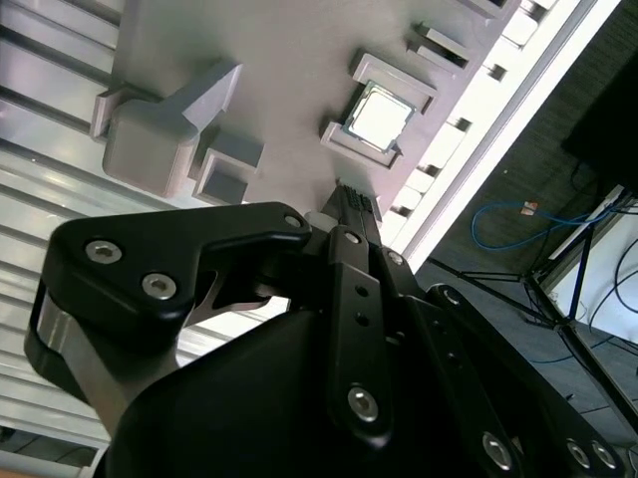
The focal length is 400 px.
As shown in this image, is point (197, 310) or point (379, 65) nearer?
point (197, 310)

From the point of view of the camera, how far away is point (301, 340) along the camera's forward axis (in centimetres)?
8.1

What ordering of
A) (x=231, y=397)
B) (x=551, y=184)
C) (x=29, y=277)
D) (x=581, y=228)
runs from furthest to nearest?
(x=551, y=184) → (x=581, y=228) → (x=29, y=277) → (x=231, y=397)

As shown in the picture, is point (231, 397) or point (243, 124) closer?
point (231, 397)

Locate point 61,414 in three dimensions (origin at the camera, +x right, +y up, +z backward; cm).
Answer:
(-30.2, -21.0, -46.0)

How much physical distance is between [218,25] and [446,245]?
124.0 cm

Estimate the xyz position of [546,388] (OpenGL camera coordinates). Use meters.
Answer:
(0.054, -0.036, -0.093)

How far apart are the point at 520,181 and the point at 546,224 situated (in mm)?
203

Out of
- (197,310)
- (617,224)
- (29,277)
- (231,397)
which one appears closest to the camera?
(231,397)

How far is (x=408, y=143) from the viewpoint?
0.285 meters

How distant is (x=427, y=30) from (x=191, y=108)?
0.484 feet

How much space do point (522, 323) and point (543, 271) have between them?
0.386 meters

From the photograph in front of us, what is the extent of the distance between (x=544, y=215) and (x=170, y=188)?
1403 millimetres

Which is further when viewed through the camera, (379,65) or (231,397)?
(379,65)

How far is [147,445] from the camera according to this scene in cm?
5.2

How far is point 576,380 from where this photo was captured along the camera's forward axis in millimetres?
1782

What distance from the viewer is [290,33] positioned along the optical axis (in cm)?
24.7

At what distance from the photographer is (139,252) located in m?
0.079

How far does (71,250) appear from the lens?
72mm

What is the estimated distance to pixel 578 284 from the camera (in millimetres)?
1094

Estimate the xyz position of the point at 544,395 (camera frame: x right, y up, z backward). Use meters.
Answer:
(0.052, -0.036, -0.089)

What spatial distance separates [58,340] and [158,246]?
0.088 ft

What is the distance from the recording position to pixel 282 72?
25.9 centimetres
